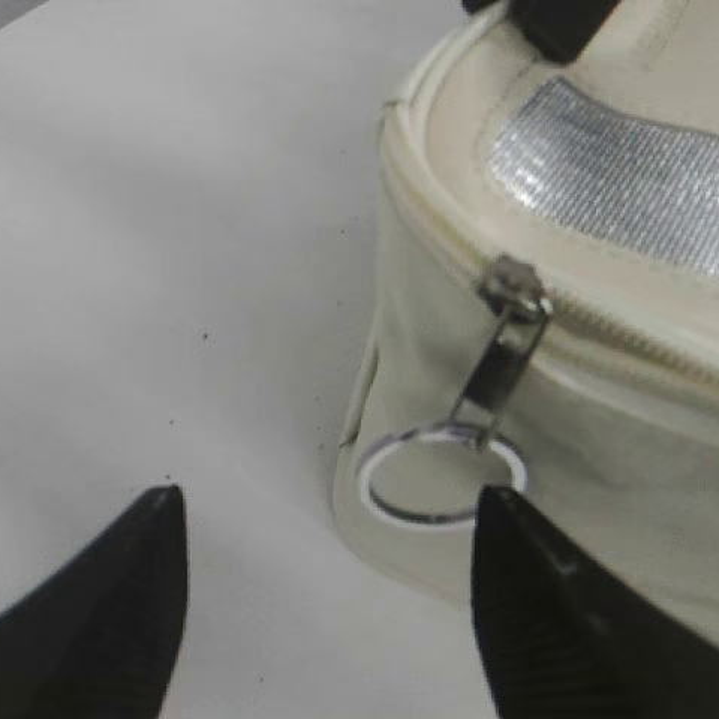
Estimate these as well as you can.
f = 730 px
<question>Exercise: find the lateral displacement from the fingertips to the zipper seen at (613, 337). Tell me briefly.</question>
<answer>I'd say 1.5 inches to the right.</answer>
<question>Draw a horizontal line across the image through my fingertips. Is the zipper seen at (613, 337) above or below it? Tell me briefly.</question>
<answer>In the image, the zipper seen at (613, 337) is above the fingertips.</answer>
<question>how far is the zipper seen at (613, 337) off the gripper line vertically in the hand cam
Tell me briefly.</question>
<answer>You need 1.6 inches up.</answer>
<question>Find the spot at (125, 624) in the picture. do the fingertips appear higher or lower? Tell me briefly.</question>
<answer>In the picture, the fingertips appear higher than the spot at (125, 624).</answer>
